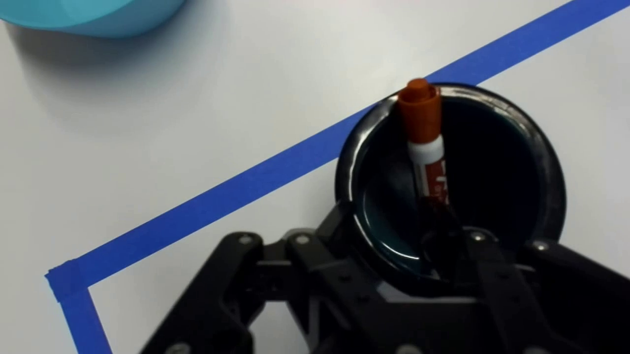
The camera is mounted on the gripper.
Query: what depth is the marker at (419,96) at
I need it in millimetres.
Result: 157 millimetres.
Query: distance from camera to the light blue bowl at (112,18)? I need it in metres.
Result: 0.232 metres.
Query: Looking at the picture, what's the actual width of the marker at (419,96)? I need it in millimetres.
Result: 16 millimetres.
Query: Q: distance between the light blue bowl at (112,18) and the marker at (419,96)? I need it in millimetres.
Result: 203 millimetres.
